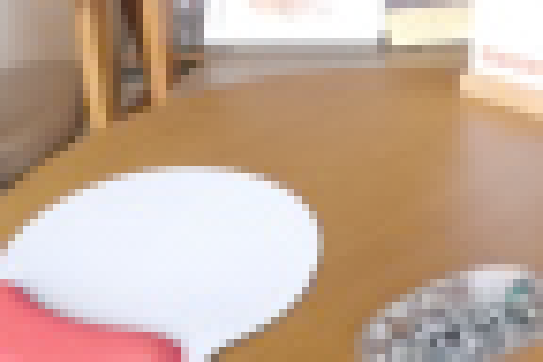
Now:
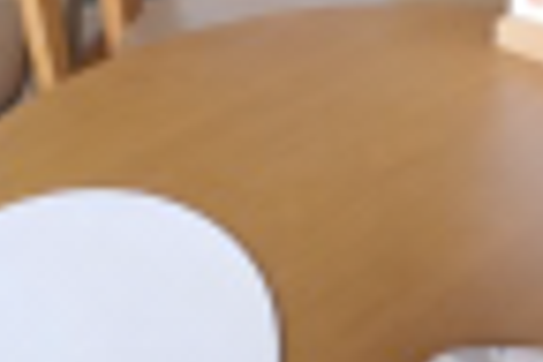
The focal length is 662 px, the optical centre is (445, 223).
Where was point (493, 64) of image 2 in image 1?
[458, 106]
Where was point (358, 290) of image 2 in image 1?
[366, 214]
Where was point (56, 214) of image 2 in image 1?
[161, 180]
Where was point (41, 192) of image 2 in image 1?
[146, 169]
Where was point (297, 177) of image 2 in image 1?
[327, 161]
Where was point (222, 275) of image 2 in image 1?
[281, 207]
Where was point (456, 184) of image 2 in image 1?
[428, 166]
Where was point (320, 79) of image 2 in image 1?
[339, 110]
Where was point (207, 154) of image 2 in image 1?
[265, 150]
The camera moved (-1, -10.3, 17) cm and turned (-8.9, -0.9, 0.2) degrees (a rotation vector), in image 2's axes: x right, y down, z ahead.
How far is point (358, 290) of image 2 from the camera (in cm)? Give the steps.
In image 1: (366, 214)
Lens distortion: small
Without the rotation = (366, 214) rotated by (8.9, 0.9, -0.2) degrees = (375, 110)
Disparity in y = 110 − 290 = -180 px
Pixels from centre = 110 − 223 = -113 px
Depth = (focal length × move down − pixels from centre × move ahead) ÷ disparity = (662 × (-10.3) − (-113) × 17) ÷ (-180) = (-6818.6 − (-1921)) ÷ (-180) = -4897.6 ÷ (-180) = 27.2 cm
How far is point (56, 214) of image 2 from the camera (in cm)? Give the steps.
In image 1: (161, 180)
Lens distortion: too large to triangulate
Depth ≈ 30.2 cm
